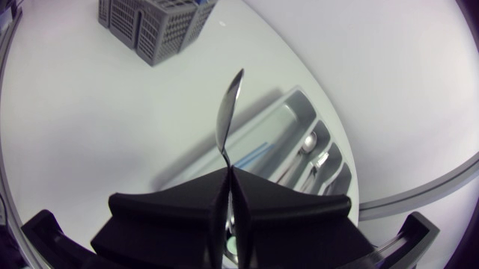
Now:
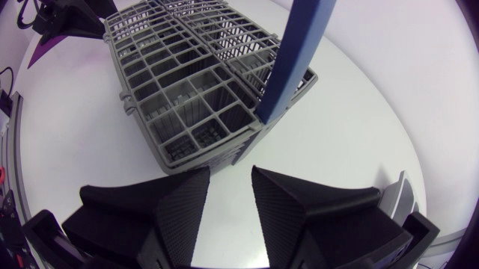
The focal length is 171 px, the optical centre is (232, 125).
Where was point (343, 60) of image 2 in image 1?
[262, 25]
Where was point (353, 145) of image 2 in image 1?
[247, 62]
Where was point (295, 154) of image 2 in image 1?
[192, 48]
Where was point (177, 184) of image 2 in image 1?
on the gripper
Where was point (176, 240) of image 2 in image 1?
on the gripper
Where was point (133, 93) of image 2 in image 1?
out of view
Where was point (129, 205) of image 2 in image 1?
on the gripper
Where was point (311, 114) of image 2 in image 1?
[214, 37]
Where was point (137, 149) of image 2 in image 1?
[100, 30]
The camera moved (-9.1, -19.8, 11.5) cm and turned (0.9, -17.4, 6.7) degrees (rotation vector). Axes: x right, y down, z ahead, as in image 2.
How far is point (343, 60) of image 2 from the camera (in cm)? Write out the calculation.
Match in image 1: (262, 25)
Lens distortion: too large to triangulate
Depth ≈ 39.5 cm
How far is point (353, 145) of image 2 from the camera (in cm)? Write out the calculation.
Match in image 1: (247, 62)
Lens distortion: too large to triangulate
Depth ≈ 26.2 cm
